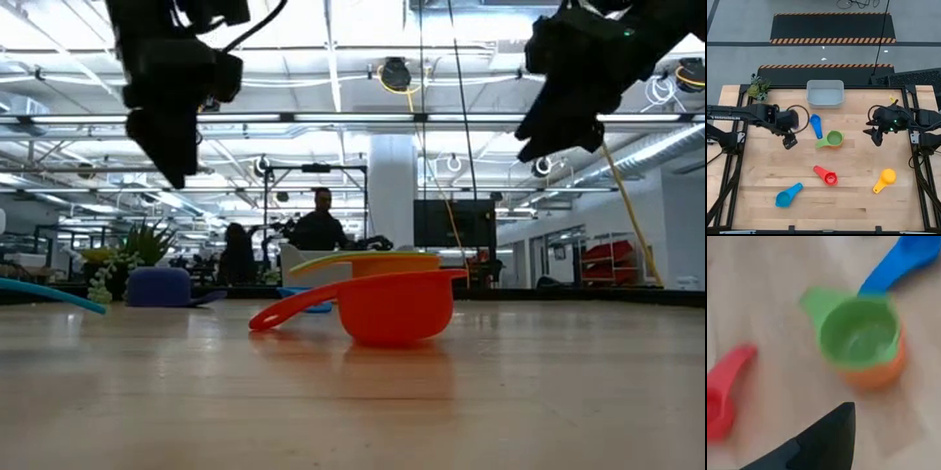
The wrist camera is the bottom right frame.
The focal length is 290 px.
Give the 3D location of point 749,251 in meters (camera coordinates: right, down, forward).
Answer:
(-0.112, -0.157, 0.486)

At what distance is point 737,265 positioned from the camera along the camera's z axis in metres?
0.480

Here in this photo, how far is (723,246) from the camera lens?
520mm

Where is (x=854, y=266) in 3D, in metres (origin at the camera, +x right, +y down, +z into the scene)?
(0.042, -0.113, 0.382)

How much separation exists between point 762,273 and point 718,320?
0.297 ft

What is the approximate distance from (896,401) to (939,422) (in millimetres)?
47

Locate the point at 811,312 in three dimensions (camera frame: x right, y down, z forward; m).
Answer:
(-0.010, -0.040, 0.299)

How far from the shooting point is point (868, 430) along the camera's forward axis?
27.1cm

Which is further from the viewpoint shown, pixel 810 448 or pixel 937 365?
pixel 937 365

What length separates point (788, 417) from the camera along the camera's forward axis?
1.029 ft

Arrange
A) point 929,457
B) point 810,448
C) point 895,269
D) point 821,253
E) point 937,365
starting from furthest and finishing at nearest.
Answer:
1. point 821,253
2. point 895,269
3. point 937,365
4. point 929,457
5. point 810,448

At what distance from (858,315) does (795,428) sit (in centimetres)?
13.2

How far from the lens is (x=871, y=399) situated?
284 millimetres

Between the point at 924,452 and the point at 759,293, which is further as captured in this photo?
the point at 759,293

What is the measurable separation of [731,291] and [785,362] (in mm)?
168

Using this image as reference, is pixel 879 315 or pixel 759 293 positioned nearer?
pixel 879 315

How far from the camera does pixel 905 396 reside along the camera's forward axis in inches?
10.67

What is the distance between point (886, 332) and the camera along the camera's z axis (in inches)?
11.41

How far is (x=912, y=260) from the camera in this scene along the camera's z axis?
0.321 meters

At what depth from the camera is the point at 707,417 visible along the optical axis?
345 mm

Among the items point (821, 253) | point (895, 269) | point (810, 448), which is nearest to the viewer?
point (810, 448)

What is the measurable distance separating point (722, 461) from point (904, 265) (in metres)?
0.289

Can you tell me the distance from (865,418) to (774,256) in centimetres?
29.6
